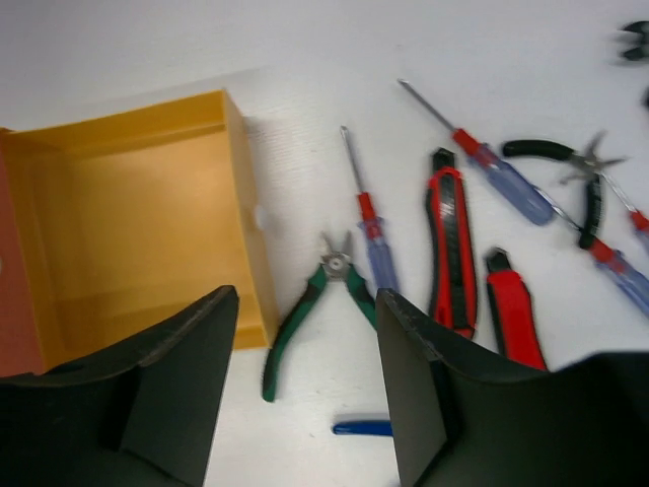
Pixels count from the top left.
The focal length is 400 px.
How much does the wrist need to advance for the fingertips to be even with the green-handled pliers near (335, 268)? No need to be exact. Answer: 11 cm
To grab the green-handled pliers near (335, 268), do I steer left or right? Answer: Right
